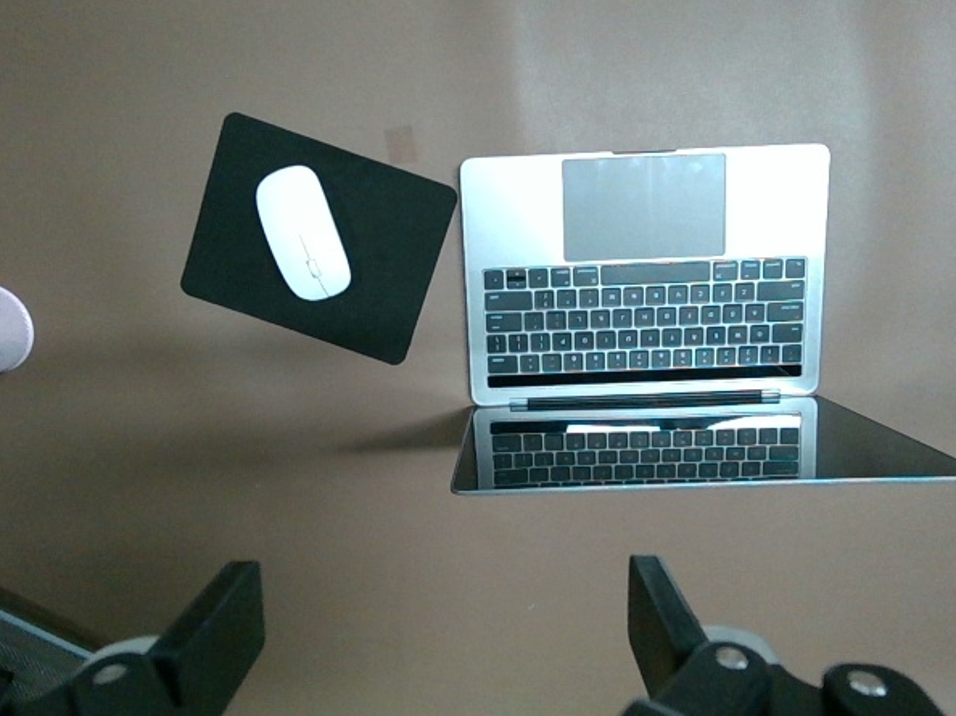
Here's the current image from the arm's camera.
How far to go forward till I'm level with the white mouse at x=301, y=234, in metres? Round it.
0.36 m

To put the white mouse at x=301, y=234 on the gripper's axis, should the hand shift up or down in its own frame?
Up

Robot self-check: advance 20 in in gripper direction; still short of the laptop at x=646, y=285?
No

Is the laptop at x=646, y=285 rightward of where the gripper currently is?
Yes

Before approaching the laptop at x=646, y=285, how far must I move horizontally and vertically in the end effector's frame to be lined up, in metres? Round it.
Right: 0.14 m; up: 0.07 m

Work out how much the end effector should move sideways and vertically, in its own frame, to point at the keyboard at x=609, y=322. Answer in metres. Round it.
Right: 0.11 m; up: 0.04 m

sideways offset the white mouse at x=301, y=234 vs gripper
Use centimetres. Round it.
Left: 14 cm

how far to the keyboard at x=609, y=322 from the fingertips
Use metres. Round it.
0.39 m

